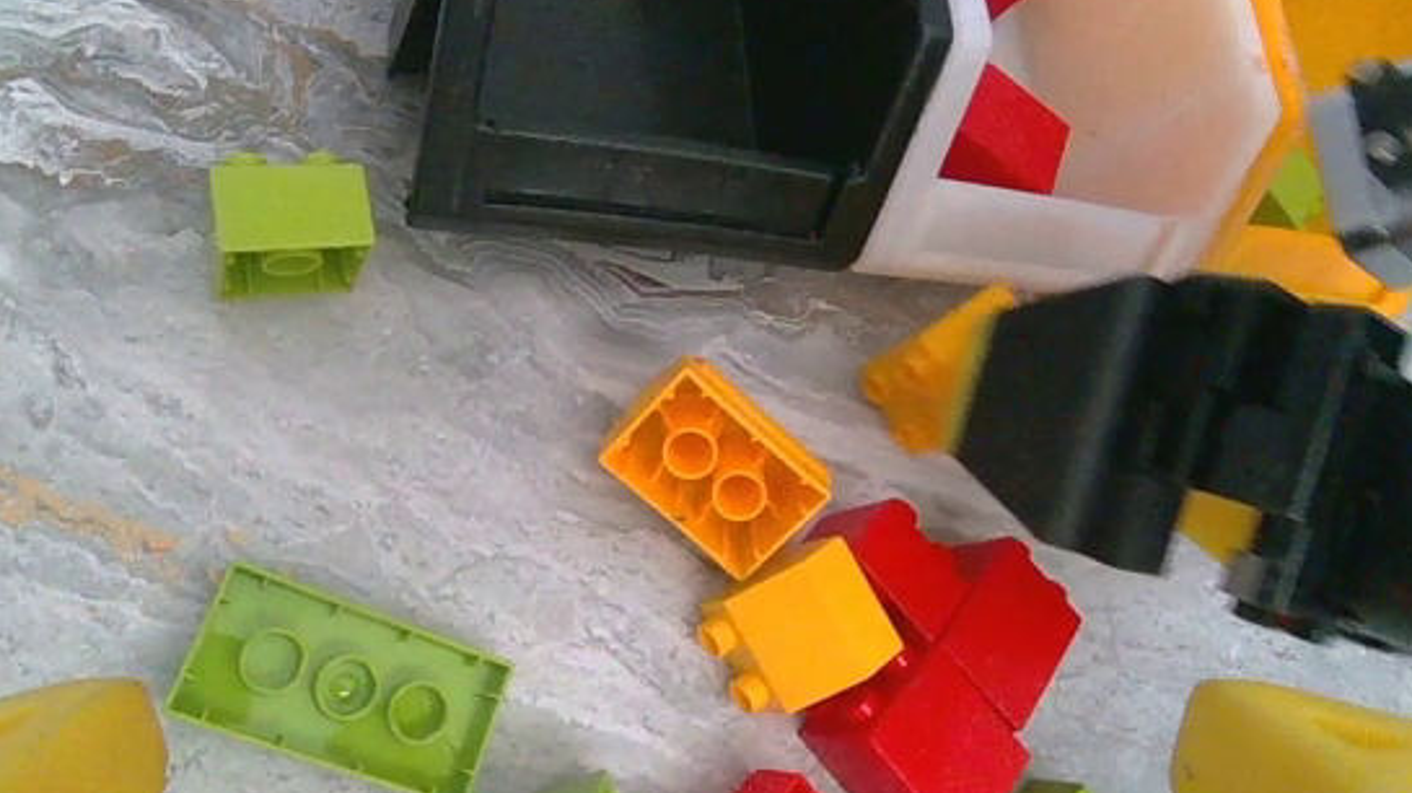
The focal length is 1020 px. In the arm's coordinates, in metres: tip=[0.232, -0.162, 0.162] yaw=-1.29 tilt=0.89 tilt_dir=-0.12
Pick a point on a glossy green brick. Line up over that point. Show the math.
Glossy green brick: at (304, 672)
Going straight down, the gripper lands at: (379, 734)
Gap right in the picture ≈ -0.017 m
Gap up in the picture ≈ 0.012 m
Picture right, in the arm's axes = (cos(yaw), sin(yaw)) = (cos(-1.29), sin(-1.29)) = (0.277, -0.961)
Picture up, in the arm's axes = (-sin(yaw), cos(yaw)) = (0.961, 0.277)
Move = gap right * picture right + gap up * picture up = -0.017 * (0.277, -0.961) + 0.012 * (0.961, 0.277) = (0.007, 0.020) m
New position = tip + move = (0.232, -0.162) + (0.007, 0.020) = (0.239, -0.142) m
Distance to move = sqrt(0.007^2 + 0.020^2) = 0.021 m
Already lined up (within 0.02 m)? 0.021 >= 0.02, so no
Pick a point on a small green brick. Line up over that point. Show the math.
Small green brick: at (291, 224)
Going straight down, the gripper lands at: (379, 734)
Gap right in the picture ≈ -0.032 m
Gap up in the picture ≈ 0.101 m
Picture right, in the arm's axes = (cos(yaw), sin(yaw)) = (cos(-1.29), sin(-1.29)) = (0.277, -0.961)
Picture up, in the arm's axes = (-sin(yaw), cos(yaw)) = (0.961, 0.277)
Move = gap right * picture right + gap up * picture up = -0.032 * (0.277, -0.961) + 0.101 * (0.961, 0.277) = (0.088, 0.059) m
New position = tip + move = (0.232, -0.162) + (0.088, 0.059) = (0.320, -0.103) m
Distance to move = sqrt(0.088^2 + 0.059^2) = 0.106 m
Already lined up (within 0.02 m)? 0.106 >= 0.02, so no
